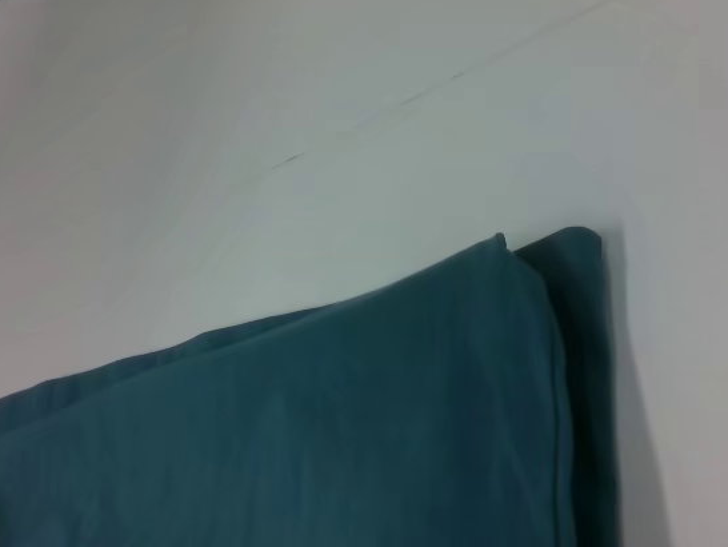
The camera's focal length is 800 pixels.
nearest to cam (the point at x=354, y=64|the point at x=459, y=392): The point at x=459, y=392
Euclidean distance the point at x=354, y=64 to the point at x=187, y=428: 8.9 in
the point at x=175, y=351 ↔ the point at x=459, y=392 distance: 7.6 in
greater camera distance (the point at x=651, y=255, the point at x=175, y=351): The point at x=175, y=351
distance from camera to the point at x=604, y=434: 10.5 in
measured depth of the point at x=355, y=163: 16.6 in
